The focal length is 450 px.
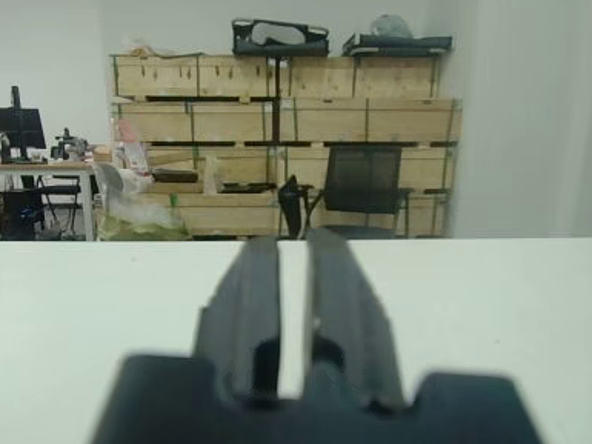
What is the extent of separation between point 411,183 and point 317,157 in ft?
1.824

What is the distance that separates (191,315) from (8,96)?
4.301m

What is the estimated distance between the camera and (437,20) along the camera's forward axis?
2.920m

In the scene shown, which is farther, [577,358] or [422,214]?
[422,214]

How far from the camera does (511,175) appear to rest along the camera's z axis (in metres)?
2.553

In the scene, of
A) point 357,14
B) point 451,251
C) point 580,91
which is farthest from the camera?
point 357,14

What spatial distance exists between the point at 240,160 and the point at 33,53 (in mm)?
2292

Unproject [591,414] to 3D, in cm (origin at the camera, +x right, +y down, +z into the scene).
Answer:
(15.0, 9.8, 22.2)

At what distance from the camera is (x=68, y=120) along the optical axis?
3.805m

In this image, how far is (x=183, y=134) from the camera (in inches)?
107.18

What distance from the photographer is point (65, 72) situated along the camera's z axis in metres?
3.772

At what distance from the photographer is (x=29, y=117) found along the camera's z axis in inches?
134.25

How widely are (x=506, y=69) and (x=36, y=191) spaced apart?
3545 millimetres

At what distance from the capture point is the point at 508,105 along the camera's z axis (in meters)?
2.530

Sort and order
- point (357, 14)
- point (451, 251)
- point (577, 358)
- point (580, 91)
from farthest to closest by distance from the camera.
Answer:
point (357, 14), point (580, 91), point (451, 251), point (577, 358)

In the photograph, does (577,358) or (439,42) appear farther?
(439,42)

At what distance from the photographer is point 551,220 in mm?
2545

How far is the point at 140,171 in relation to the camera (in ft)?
8.256

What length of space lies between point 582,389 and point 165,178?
2627mm

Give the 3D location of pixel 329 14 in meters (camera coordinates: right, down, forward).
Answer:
(0.209, -1.284, 3.028)

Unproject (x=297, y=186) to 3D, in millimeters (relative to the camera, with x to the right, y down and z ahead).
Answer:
(7, -184, 2456)

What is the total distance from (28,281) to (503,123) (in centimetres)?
257.1

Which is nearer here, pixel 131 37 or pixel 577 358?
pixel 577 358
